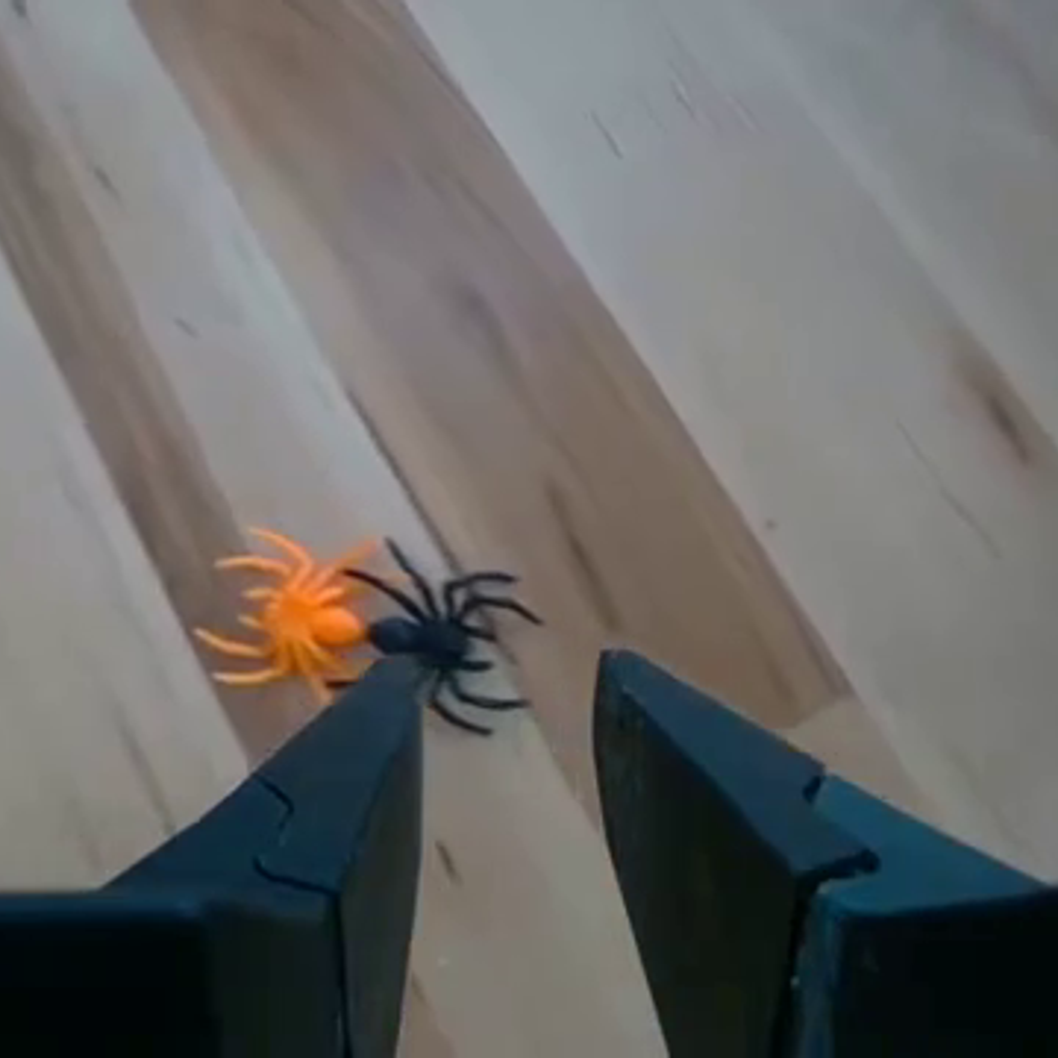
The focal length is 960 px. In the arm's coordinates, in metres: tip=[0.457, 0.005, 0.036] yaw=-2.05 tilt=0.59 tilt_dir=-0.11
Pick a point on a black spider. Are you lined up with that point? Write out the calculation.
Black spider: pixel (448, 636)
Where the gripper would land: (558, 695)
Gap right in the picture ~ -0.017 m
Gap up in the picture ~ 0.009 m
Picture right, in the arm's axes = (cos(yaw), sin(yaw)) = (cos(-2.05), sin(-2.05)) = (-0.461, -0.887)
Picture up, in the arm's axes = (-sin(yaw), cos(yaw)) = (0.887, -0.461)
Move = gap right * picture right + gap up * picture up = -0.017 * (-0.461, -0.887) + 0.009 * (0.887, -0.461) = (0.016, 0.011) m
New position = tip + move = (0.457, 0.005) + (0.016, 0.011) = (0.473, 0.016) m
Distance to move = sqrt(0.016**2 + 0.011**2) = 0.019 m
Lined up (within 0.02 m)? 0.019 < 0.02, so yes
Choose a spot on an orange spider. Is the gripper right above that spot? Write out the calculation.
Orange spider: pixel (289, 621)
Where the gripper would land: (558, 695)
Gap right in the picture ~ -0.044 m
Gap up in the picture ~ 0.012 m
Picture right, in the arm's axes = (cos(yaw), sin(yaw)) = (cos(-2.05), sin(-2.05)) = (-0.461, -0.887)
Picture up, in the arm's axes = (-sin(yaw), cos(yaw)) = (0.887, -0.461)
Move = gap right * picture right + gap up * picture up = -0.044 * (-0.461, -0.887) + 0.012 * (0.887, -0.461) = (0.031, 0.033) m
New position = tip + move = (0.457, 0.005) + (0.031, 0.033) = (0.488, 0.038) m
Distance to move = sqrt(0.031**2 + 0.033**2) = 0.045 m
Lined up (within 0.02 m)? 0.045 >= 0.02, so no
